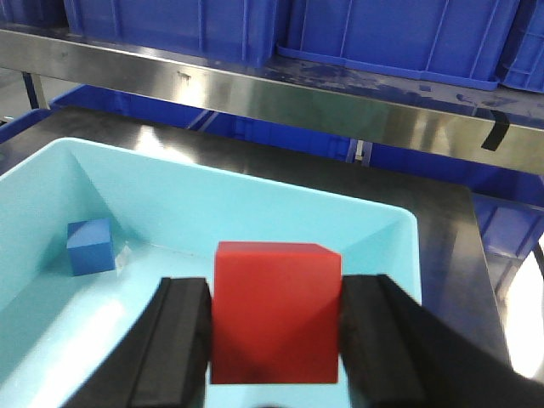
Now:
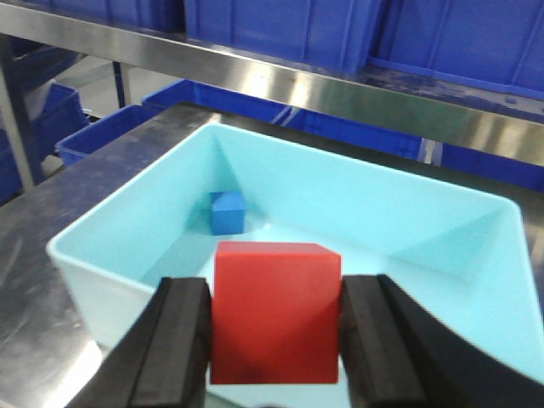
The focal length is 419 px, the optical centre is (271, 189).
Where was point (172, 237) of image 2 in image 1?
[20, 284]
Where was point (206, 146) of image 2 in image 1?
[59, 166]
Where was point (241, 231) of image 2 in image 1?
[113, 267]
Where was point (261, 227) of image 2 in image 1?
[141, 258]
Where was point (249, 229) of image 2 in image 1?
[126, 262]
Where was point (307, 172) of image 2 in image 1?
[185, 190]
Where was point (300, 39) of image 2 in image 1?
[196, 30]
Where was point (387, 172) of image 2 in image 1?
[273, 187]
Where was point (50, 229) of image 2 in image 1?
out of view
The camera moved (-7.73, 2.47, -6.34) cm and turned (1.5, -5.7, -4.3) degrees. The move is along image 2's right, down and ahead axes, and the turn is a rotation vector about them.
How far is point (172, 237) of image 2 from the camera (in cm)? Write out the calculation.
Same point in image 1: (20, 284)
Lens distortion: small
With the camera's turn undone = (20, 284) rotated by (-1.5, 5.7, 4.3) degrees = (66, 274)
Parallax in x = 66 - 172 = -106 px
Pixels from centre = 66 - 271 = -205 px
Depth = (focal length * move right - pixels from centre * move ahead) / parallax = (419 * (-7.73) - (-205) * (-6.34)) / (-106) = (-3238.87 - 1299.7) / (-106) = -4538.57 / (-106) = 42.8 cm
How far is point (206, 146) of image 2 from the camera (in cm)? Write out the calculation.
Same point in image 1: (59, 166)
Lens distortion: small
With the camera's turn undone = (59, 166) rotated by (-1.5, 5.7, 4.3) degrees = (111, 164)
Parallax in x = 111 - 206 = -95 px
Pixels from centre = 111 - 271 = -160 px
Depth = (focal length * move right - pixels from centre * move ahead) / parallax = (419 * (-7.73) - (-160) * (-6.34)) / (-95) = (-3238.87 - 1014.4) / (-95) = -4253.27 / (-95) = 44.8 cm
